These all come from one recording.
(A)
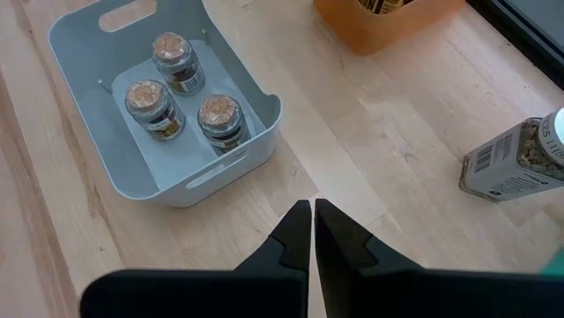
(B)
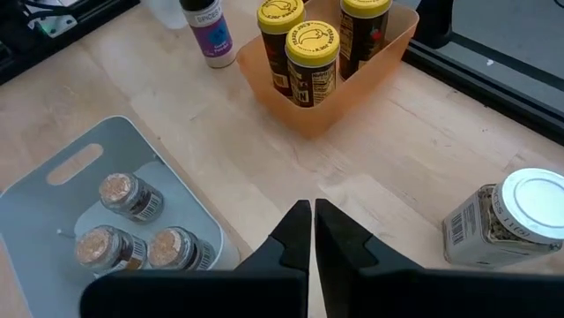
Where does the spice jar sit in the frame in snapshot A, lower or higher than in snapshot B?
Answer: higher
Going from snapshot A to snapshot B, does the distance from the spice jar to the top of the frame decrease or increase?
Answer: increase
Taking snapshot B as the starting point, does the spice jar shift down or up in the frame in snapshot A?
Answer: up
